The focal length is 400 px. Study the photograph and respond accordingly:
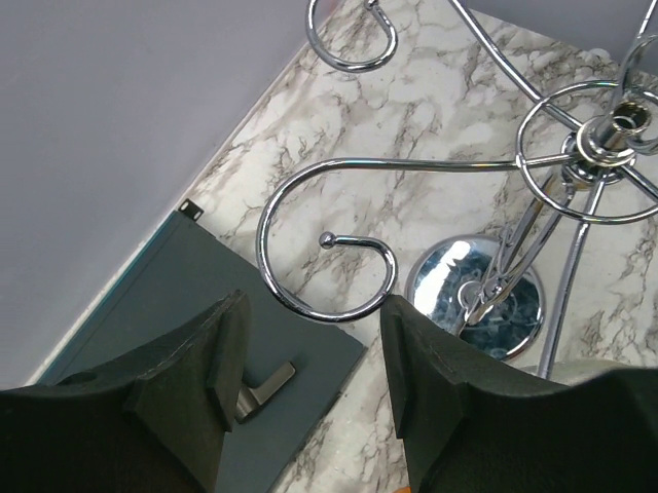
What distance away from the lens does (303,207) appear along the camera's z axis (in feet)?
1.692

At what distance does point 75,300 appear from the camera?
1.671 ft

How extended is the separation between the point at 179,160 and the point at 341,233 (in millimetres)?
237

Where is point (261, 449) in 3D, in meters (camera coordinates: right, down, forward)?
(-0.070, 0.196, 0.397)

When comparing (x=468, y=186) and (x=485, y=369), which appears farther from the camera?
(x=468, y=186)

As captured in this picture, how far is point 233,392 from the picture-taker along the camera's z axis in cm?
12.7

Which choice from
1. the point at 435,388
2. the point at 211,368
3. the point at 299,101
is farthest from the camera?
the point at 299,101

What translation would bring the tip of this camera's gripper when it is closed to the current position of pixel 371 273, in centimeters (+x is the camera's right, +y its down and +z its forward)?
(5.3, 0.7, 32.6)

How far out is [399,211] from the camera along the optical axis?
492 mm

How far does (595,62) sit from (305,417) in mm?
551

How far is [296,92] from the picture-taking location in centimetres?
57.1

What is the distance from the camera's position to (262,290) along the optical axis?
0.447 meters

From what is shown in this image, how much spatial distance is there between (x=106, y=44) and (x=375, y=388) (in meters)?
0.438

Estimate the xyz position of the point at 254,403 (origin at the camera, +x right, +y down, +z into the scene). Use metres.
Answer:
(-0.075, 0.146, 0.387)

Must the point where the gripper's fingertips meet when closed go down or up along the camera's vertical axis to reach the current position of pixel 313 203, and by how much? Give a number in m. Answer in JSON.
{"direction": "up", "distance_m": 0.080}

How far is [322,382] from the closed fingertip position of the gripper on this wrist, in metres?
0.280

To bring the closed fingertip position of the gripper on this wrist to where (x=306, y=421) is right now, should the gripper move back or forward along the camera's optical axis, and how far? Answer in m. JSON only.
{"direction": "forward", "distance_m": 0.248}

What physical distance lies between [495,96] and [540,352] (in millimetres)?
321

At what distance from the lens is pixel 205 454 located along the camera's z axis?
0.099 meters

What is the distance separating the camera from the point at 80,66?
0.371 metres

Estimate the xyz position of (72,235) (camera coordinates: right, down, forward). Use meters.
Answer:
(-0.299, -0.018, 0.459)

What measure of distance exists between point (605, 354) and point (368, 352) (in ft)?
0.794

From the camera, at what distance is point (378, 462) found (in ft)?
1.360

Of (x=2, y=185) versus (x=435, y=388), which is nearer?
(x=435, y=388)

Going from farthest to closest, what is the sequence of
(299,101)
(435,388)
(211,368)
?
1. (299,101)
2. (211,368)
3. (435,388)

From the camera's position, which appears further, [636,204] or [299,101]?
[299,101]

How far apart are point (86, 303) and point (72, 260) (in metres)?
0.077
